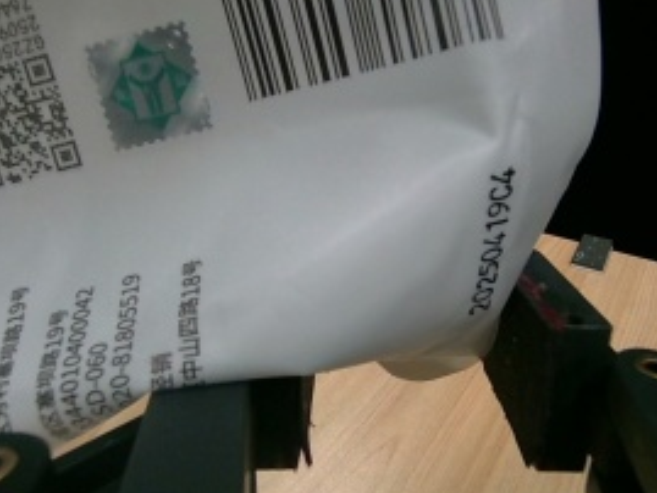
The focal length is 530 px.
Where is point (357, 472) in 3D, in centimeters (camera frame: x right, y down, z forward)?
(1.2, 9.4, 21.8)

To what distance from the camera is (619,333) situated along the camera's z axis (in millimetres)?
289

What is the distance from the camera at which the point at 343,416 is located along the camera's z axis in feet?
0.801

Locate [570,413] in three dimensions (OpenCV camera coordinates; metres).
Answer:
(0.033, 0.023, 0.071)

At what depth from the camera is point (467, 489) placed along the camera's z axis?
209mm

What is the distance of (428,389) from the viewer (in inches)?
10.14

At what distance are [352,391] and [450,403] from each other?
0.047 m

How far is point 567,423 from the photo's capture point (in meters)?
0.071

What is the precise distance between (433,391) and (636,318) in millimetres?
138

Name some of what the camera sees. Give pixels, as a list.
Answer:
- glossy white plastic pouch (233,189)

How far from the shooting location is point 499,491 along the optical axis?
20.8cm

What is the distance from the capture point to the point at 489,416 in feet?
0.792

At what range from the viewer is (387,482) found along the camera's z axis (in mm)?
213
